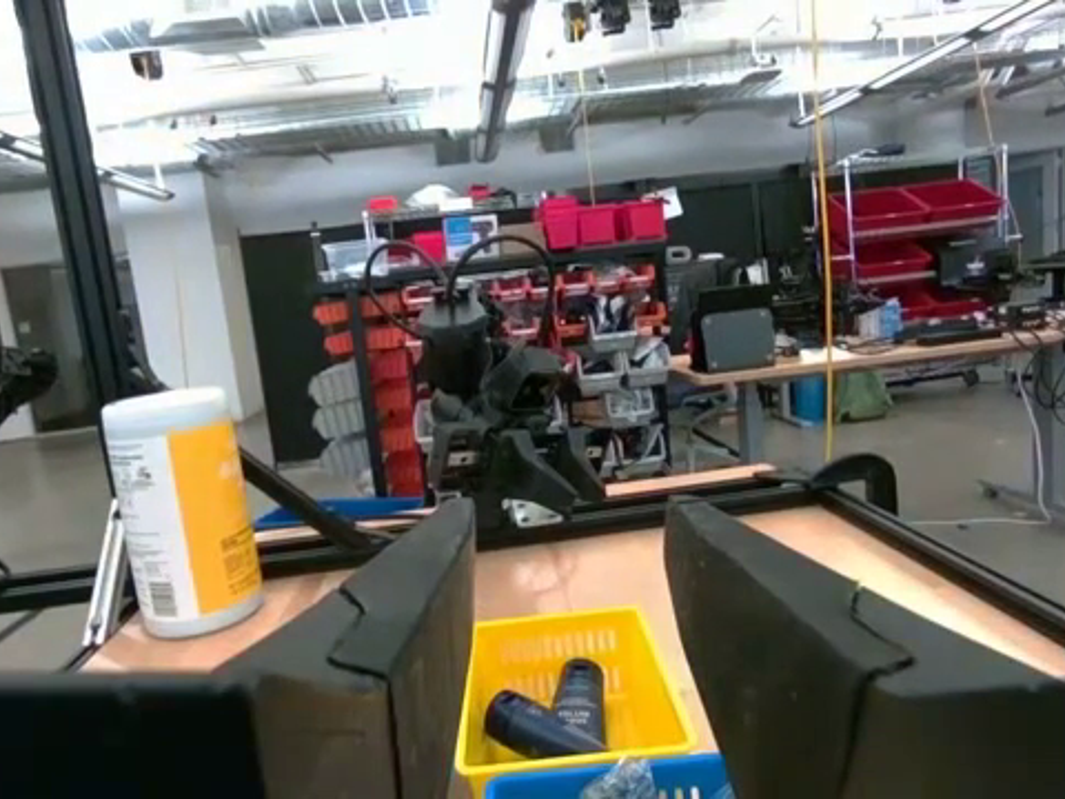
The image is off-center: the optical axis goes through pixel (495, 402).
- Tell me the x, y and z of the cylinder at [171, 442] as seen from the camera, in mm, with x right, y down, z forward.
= -278, 32, 609
